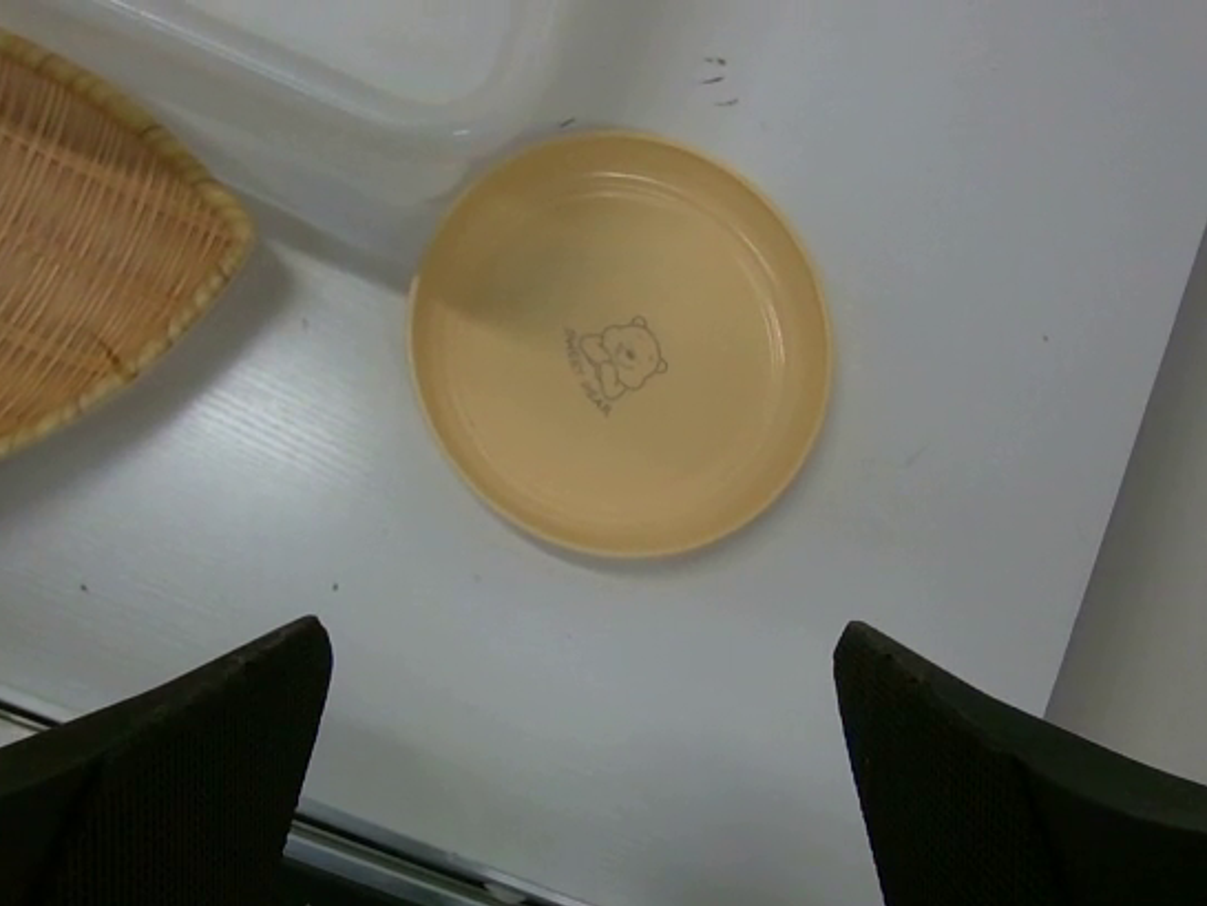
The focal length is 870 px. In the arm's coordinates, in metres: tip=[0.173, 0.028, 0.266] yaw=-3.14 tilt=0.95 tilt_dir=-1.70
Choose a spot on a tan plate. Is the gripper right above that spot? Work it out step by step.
Tan plate: at (622, 330)
Going straight down, the gripper lands at: (504, 602)
Offset right in the picture ≈ 0.054 m
Offset up in the picture ≈ 0.129 m
Picture right, in the arm's axes = (cos(yaw), sin(yaw)) = (cos(-3.14), sin(-3.14)) = (-1.000, -0.002)
Picture up, in the arm's axes = (-sin(yaw), cos(yaw)) = (0.002, -1.000)
Move = offset right × picture right + offset up × picture up = 0.054 × (-1.000, -0.002) + 0.129 × (0.002, -1.000) = (-0.054, -0.129) m
Goal = tip + move = (0.173, 0.028) + (-0.054, -0.129) = (0.119, -0.101) m
Distance to move = √((-0.054)² + (-0.129)²) = 0.140 m
Lined up (within 0.02 m)? 0.140 ≥ 0.02, so no
